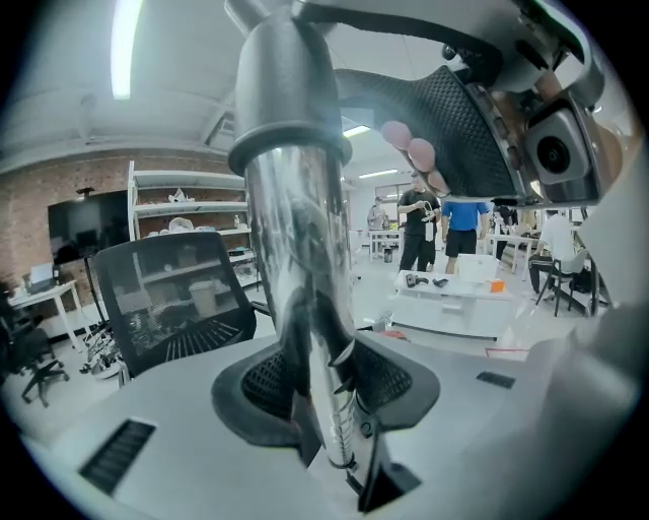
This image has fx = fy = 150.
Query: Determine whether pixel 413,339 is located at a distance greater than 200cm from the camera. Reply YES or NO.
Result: NO
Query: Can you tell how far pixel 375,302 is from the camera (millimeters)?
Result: Somewhere near 2063mm.
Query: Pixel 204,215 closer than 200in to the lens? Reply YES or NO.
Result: YES
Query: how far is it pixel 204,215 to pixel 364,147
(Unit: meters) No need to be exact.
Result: Best guess: 4.15m.
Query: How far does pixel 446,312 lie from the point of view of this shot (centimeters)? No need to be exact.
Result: Around 115cm.
